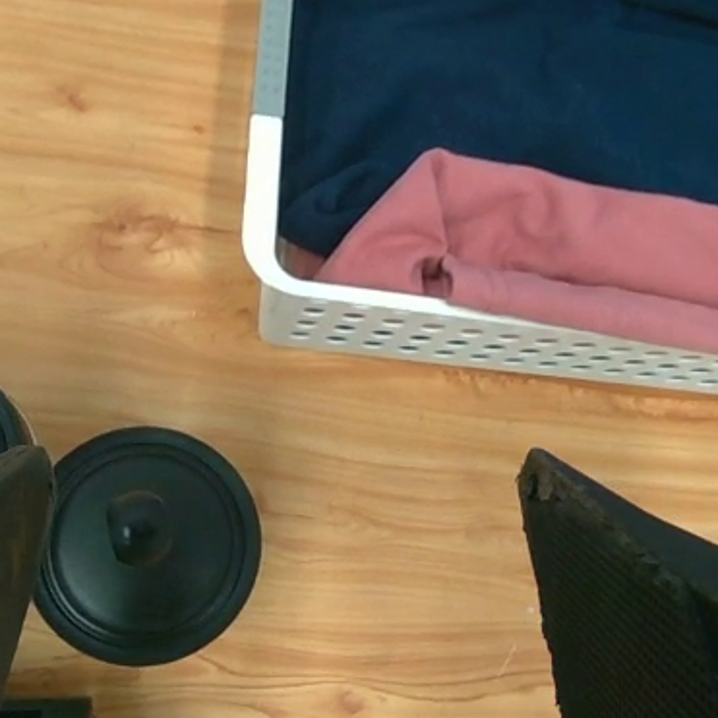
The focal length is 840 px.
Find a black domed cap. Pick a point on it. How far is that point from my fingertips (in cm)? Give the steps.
Where the fingertips would meet: at (276, 468), depth ~ 14.9 cm
Black domed cap: at (149, 568), depth ~ 20.9 cm
Ahead = object depth - fingertip depth = 20.9 - 14.9 = 6.0 cm
Right of the fingertips ~ -3.4 cm
Down from the fingertips ~ 3.3 cm
Distance = sqrt(ahead**2 + right**2 + down**2) = sqrt(6.0**2 + (-3.4)**2 + 3.3**2) = 7.6 cm
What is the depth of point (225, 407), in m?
0.340
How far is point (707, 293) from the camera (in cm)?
29.7
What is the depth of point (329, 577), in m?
0.328
